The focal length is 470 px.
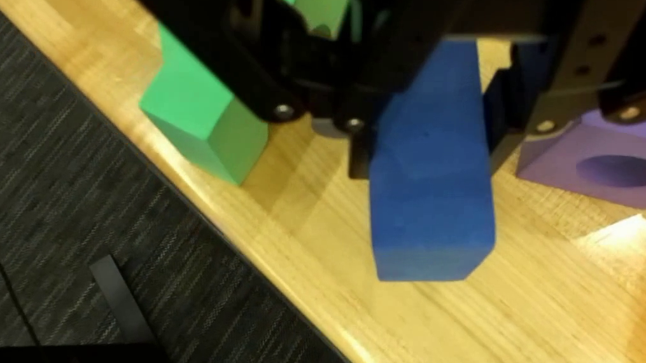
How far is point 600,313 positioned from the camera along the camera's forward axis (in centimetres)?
20.2

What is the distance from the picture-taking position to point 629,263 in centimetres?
20.6

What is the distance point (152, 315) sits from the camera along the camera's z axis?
0.84 m

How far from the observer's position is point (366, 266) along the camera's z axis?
0.700ft

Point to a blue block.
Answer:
(432, 225)

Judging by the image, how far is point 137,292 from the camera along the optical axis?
2.792 feet

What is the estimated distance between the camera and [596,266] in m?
0.21
